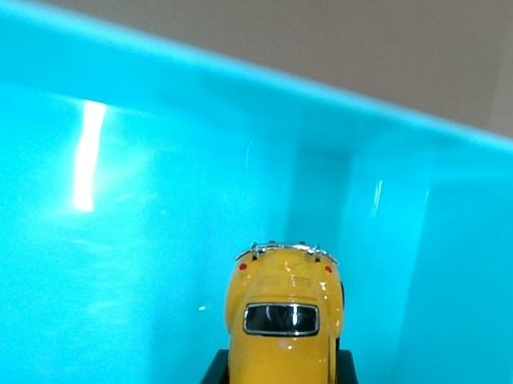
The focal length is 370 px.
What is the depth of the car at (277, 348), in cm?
13.2
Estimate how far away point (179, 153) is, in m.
0.211
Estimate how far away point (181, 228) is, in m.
0.220
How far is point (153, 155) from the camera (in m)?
0.207
